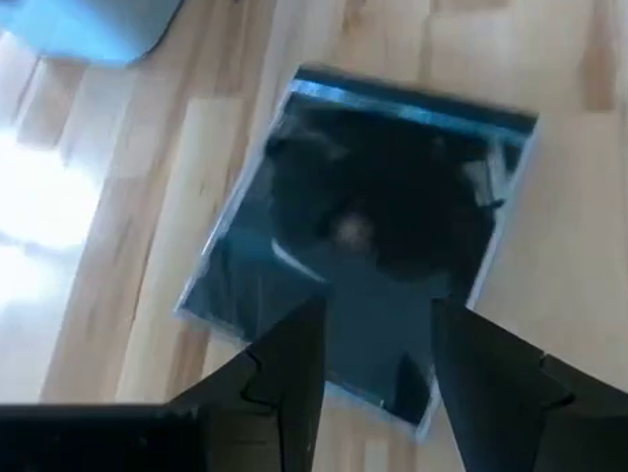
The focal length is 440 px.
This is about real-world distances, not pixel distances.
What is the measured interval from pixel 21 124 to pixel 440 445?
13.64 inches

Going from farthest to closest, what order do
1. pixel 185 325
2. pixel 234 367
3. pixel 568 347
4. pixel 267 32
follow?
1. pixel 267 32
2. pixel 185 325
3. pixel 568 347
4. pixel 234 367

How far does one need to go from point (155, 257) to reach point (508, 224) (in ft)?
0.625

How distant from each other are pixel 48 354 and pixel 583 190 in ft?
0.964

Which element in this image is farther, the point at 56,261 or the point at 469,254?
the point at 56,261

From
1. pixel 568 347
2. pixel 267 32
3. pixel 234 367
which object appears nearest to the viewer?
pixel 234 367

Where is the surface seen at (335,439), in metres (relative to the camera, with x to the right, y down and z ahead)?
(0.010, 0.090, 0.192)

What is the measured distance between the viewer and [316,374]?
8.9 cm

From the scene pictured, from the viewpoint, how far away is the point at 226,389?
2.48 inches

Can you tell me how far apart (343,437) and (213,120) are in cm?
20.1

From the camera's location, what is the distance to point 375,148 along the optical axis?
0.231 m

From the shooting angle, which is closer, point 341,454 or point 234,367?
point 234,367

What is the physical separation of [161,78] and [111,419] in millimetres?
314

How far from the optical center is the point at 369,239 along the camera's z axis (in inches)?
8.43

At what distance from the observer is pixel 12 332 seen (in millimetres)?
264

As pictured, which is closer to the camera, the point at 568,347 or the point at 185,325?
the point at 568,347

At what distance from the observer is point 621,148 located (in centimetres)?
20.6

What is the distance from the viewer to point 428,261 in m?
0.202

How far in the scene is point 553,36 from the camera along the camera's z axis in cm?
24.1

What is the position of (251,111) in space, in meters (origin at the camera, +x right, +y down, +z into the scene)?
(-0.038, -0.077, 0.279)

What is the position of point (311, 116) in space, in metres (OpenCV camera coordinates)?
(-0.001, -0.067, 0.251)

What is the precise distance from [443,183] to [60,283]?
225 mm

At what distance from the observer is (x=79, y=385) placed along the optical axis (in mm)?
239
